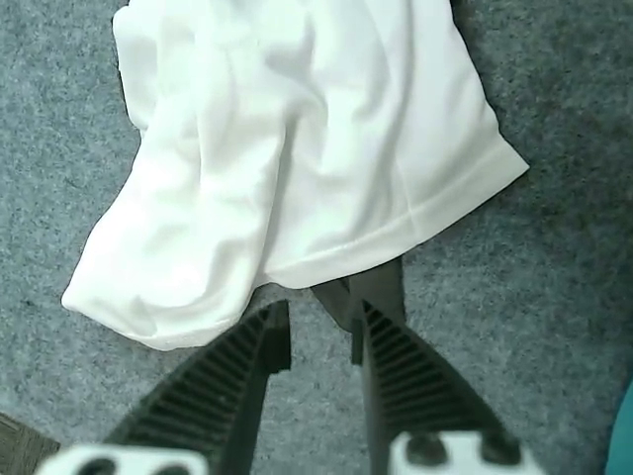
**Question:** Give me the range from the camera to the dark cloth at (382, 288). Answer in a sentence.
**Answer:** The dark cloth at (382, 288) lies at roughly 231 mm from the camera.

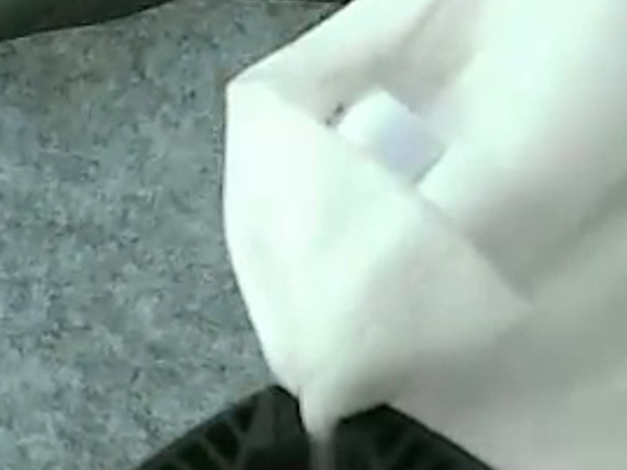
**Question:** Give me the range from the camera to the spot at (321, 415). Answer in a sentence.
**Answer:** The spot at (321, 415) lies at roughly 133 mm from the camera.

